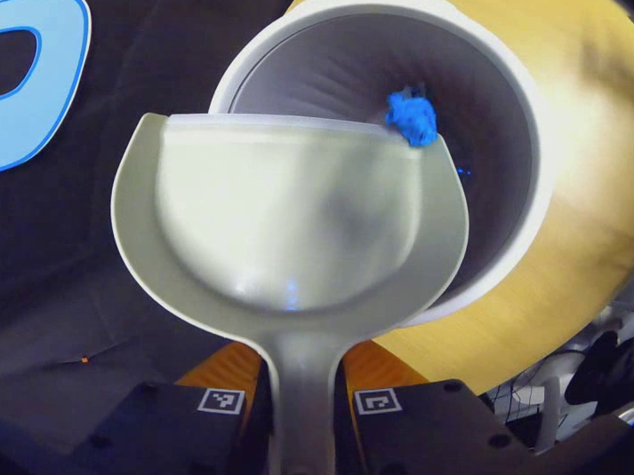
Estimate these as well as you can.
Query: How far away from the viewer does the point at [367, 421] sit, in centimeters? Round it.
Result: 6 cm
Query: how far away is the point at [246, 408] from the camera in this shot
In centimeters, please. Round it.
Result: 7 cm
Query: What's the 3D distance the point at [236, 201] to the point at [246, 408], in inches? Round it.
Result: 4 in
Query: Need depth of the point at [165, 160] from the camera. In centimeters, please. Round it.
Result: 14 cm
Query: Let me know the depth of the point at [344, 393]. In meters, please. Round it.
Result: 0.08 m
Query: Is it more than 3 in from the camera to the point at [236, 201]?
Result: yes
